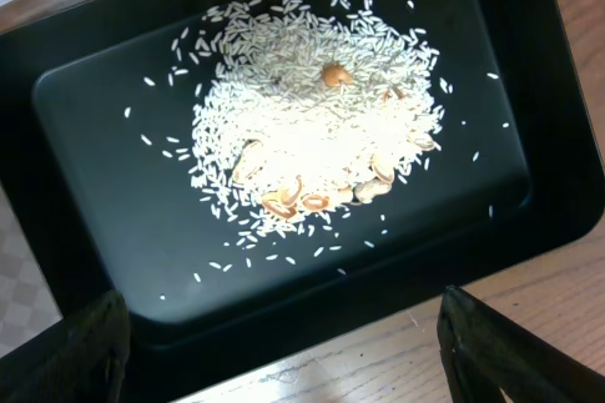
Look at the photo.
- claw alignment to the black tray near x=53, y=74: Left 11.9 centimetres / up 3.2 centimetres
- forward gripper travel left to the black tray: 14.3 centimetres
